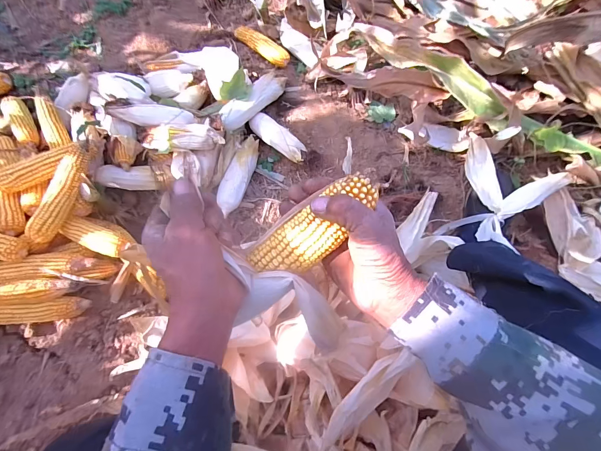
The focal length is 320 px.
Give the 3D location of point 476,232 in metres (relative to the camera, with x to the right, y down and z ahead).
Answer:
(0.368, 0.015, 0.677)

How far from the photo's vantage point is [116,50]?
39.08 inches

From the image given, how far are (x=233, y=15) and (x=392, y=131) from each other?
623 mm

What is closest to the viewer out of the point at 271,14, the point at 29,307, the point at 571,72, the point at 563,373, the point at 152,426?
the point at 152,426

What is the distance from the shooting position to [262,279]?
0.320 m

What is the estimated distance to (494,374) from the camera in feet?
0.866

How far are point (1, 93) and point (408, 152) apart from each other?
45.62 inches

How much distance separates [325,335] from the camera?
0.345m

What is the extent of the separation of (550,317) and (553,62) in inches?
31.04

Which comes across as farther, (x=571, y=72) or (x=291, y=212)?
(x=571, y=72)

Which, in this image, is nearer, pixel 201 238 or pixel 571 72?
pixel 201 238

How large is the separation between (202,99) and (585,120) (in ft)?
3.289

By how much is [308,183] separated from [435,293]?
6.50 inches

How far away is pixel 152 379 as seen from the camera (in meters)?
0.237

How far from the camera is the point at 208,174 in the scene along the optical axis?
0.807 m

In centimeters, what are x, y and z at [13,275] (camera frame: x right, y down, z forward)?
(-62.8, 11.0, 71.0)

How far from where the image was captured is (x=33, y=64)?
3.226 ft

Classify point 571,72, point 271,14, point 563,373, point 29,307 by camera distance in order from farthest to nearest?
point 271,14 → point 571,72 → point 29,307 → point 563,373

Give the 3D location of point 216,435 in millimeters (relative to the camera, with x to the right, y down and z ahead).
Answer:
(-64, 160, 249)

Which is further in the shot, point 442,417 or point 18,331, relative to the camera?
point 18,331

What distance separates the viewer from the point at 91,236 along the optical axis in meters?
0.742

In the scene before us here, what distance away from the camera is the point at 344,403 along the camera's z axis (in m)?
0.479

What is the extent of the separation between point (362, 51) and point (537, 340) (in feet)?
2.513
